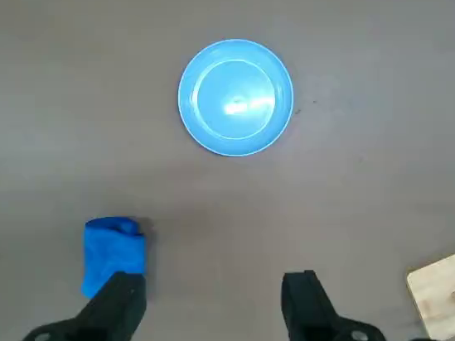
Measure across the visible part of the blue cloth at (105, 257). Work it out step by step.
Real span: about 10.8 cm
Edge pixels: (84, 257), (145, 257)
Span in the image = 145 - 84 = 61 px
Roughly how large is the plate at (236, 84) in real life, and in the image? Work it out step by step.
Real span: about 19.8 cm
Edge pixels: (235, 39), (235, 156)
Span in the image = 156 - 39 = 117 px
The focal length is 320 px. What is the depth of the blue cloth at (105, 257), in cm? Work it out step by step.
Depth = focal length * real span / span in the image = 320 * 10.8 / 61 = 56.7 cm
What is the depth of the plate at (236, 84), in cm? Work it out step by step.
Depth = focal length * real span / span in the image = 320 * 19.8 / 117 = 54.2 cm
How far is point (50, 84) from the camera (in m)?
0.567
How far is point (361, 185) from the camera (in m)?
0.594
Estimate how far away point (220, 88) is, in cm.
56.3
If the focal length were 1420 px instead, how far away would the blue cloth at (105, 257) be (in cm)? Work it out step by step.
Depth = focal length * real span / span in the image = 1420 * 10.8 / 61 = 251.4 cm
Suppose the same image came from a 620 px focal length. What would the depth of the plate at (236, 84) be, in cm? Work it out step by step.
Depth = focal length * real span / span in the image = 620 * 19.8 / 117 = 104.9 cm
